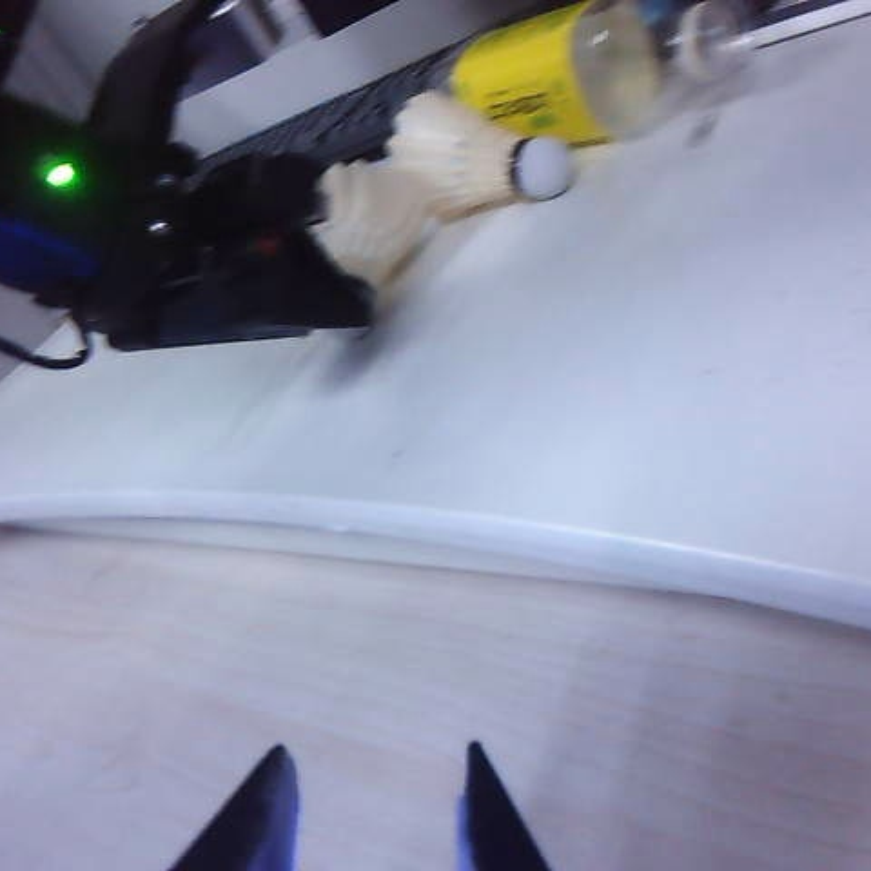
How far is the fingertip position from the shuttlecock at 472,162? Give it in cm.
34.1

